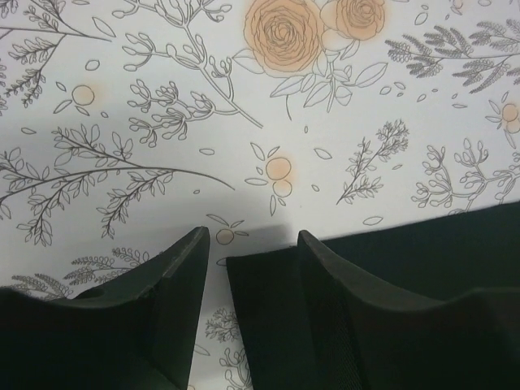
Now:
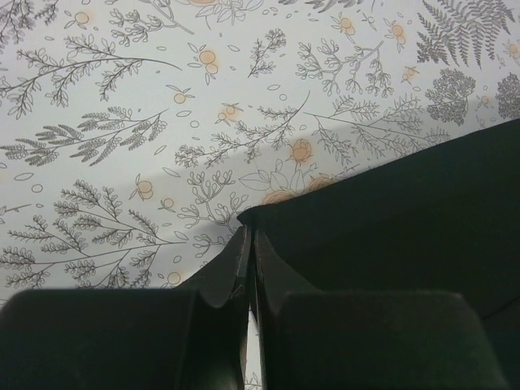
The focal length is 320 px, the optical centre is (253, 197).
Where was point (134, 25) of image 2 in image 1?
[167, 110]
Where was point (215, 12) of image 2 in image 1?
[304, 89]
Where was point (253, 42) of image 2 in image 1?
[355, 144]
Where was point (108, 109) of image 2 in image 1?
[113, 251]
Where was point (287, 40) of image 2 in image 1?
[410, 140]
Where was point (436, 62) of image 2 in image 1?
out of view
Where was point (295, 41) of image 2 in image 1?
[422, 142]
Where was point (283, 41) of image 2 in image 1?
[404, 142]
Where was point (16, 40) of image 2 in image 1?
out of view
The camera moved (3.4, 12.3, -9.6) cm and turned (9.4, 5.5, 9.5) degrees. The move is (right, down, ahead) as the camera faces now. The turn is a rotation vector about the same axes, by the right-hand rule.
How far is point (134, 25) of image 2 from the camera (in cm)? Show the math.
Same point in image 1: (167, 110)
Lens distortion: small
With the camera's turn undone = (167, 110) rotated by (-9.4, -5.5, -9.5) degrees = (127, 180)
Shift in y = 180 - 25 = 155 px
Pixels from centre = 180 - 197 = -17 px
Depth = (focal length × move down - pixels from centre × move ahead) / shift = (320 × 12.3 - (-17) × (-9.6)) / 155 = (3936 - 163.2) / 155 = 3772.8 / 155 = 24.3 cm
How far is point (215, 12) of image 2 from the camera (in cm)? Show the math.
Same point in image 1: (304, 89)
Lens distortion: small
With the camera's turn undone = (304, 89) rotated by (-9.4, -5.5, -9.5) degrees = (258, 141)
Shift in y = 141 - 12 = 129 px
Pixels from centre = 141 - 197 = -56 px
Depth = (focal length × move down - pixels from centre × move ahead) / shift = (320 × 12.3 - (-56) × (-9.6)) / 129 = (3936 - 537.6) / 129 = 3398.4 / 129 = 26.3 cm
